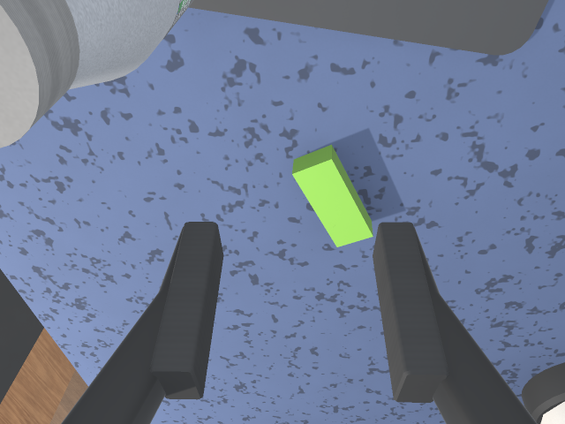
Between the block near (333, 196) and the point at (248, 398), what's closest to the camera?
the block near (333, 196)
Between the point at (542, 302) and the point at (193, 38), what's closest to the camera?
the point at (193, 38)
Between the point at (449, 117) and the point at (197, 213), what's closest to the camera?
the point at (449, 117)
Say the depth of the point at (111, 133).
217 mm
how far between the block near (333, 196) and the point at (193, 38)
94 mm
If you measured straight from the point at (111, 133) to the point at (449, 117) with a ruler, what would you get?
158 mm
